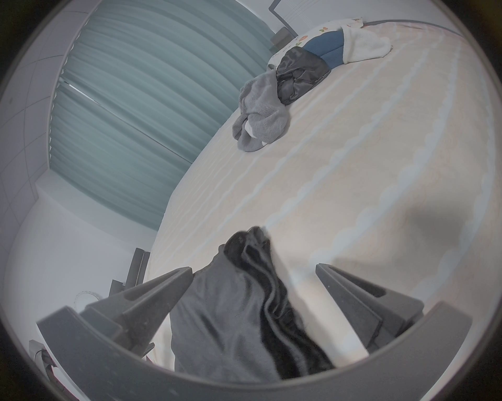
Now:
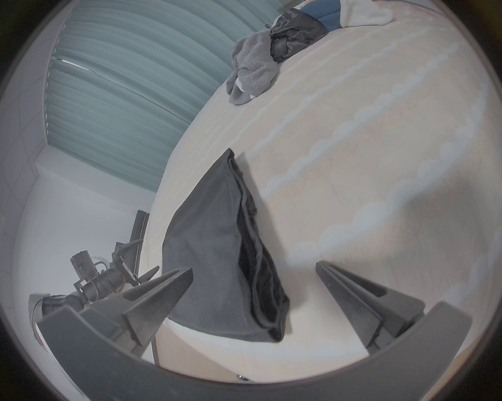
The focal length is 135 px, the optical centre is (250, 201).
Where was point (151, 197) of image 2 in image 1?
[152, 236]
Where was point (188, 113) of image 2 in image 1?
[189, 153]
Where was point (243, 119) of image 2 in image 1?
[259, 170]
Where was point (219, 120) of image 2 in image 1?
[227, 166]
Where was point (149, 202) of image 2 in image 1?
[148, 240]
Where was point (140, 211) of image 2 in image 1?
[138, 249]
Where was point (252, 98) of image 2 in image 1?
[264, 145]
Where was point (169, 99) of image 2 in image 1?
[171, 139]
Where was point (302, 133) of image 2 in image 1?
[342, 196]
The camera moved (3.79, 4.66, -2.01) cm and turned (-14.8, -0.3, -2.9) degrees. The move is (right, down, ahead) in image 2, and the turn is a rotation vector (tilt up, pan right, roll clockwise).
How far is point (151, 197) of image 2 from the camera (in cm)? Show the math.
Same point in image 1: (152, 236)
Lens distortion: too large to triangulate
Depth ≈ 220.4 cm
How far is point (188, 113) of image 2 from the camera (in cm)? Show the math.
Same point in image 1: (189, 153)
Lens distortion: too large to triangulate
Depth ≈ 131.2 cm
